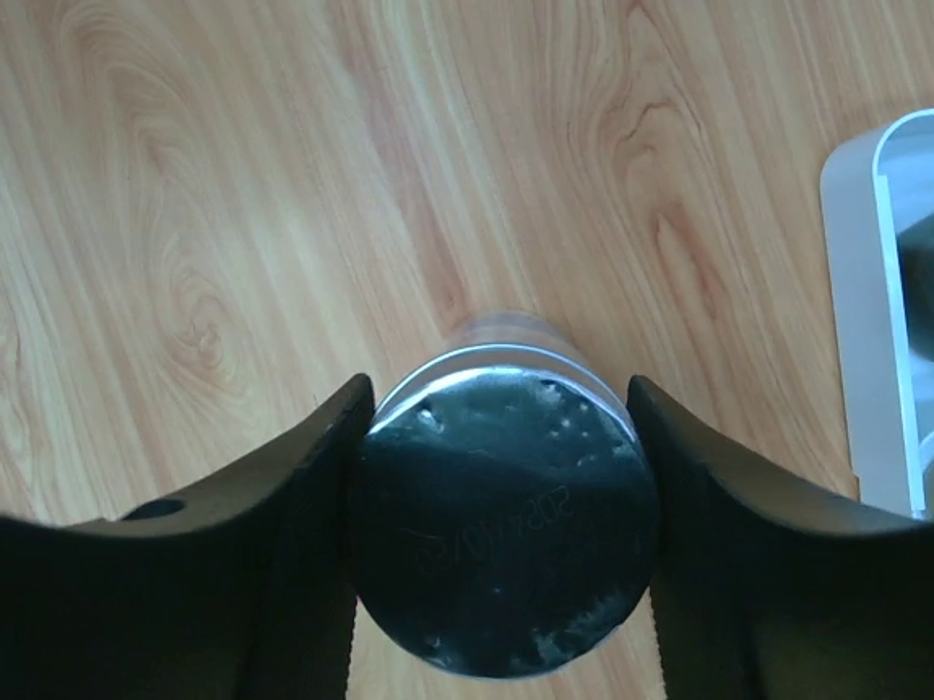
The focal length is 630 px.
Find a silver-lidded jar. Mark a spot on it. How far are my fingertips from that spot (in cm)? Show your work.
Where the fingertips would meet: at (508, 393), depth ≈ 14.9 cm
Silver-lidded jar: at (504, 509), depth ≈ 10.7 cm
Forward = object depth − fingertip depth = 10.7 − 14.9 = -4.2 cm
Right of the fingertips ≈ 0.0 cm
Down from the fingertips ≈ 1.4 cm
Distance = √(forward² + right² + down²) = √((-4.2)² + 0.0² + 1.4²) = 4.4 cm
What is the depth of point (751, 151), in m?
0.250
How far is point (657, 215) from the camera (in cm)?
25.2
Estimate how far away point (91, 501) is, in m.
0.262
